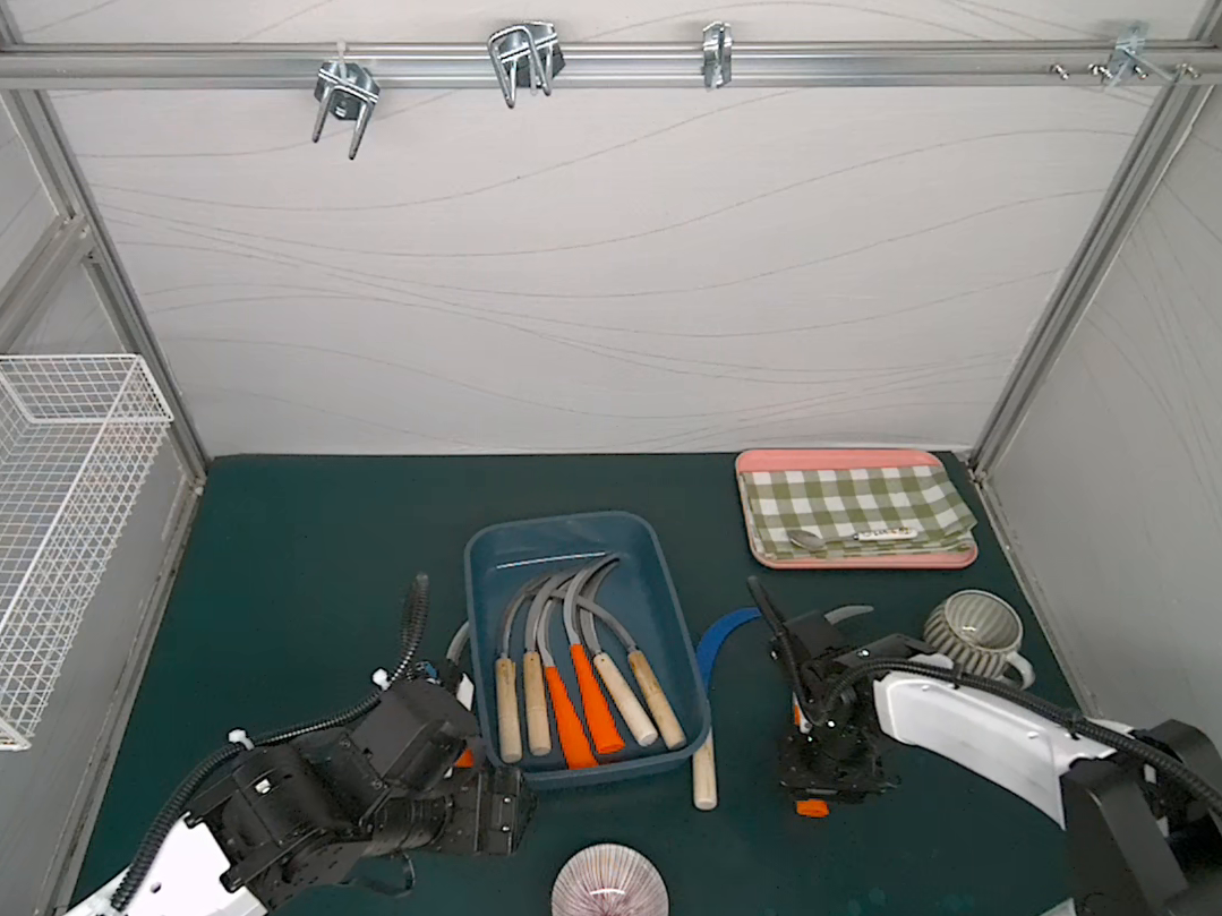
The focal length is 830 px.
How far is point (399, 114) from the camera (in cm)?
87.9
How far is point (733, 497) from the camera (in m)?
1.196
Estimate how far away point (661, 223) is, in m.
0.991
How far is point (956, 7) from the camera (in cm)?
81.2
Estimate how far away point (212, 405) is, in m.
1.177
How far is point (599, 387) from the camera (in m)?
1.170
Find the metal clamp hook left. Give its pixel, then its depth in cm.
(344, 87), 81.2 cm
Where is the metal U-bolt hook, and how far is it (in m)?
(523, 56), 0.781 m
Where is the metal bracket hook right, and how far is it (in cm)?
(1129, 49), 78.0 cm
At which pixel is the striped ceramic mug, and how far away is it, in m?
(988, 625), 1.025 m
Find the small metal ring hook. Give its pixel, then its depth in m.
(719, 63), 0.791 m
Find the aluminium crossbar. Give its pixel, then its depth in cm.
(1175, 60), 80.8 cm
